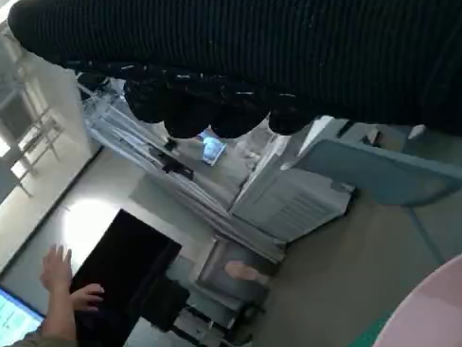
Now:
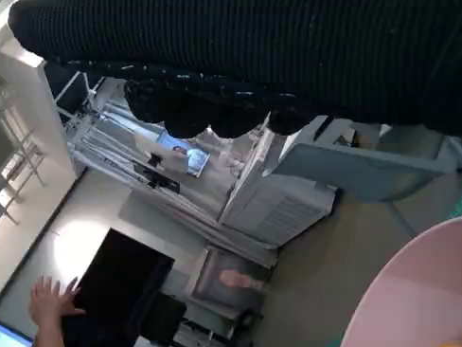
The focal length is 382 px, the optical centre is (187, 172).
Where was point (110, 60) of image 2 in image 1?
on the gripper
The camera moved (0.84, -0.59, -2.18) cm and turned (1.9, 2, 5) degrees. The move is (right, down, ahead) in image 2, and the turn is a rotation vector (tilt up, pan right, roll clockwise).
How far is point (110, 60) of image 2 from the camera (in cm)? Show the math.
Match in image 1: it moves with the camera, so can't triangulate
Depth: about 9.1 cm
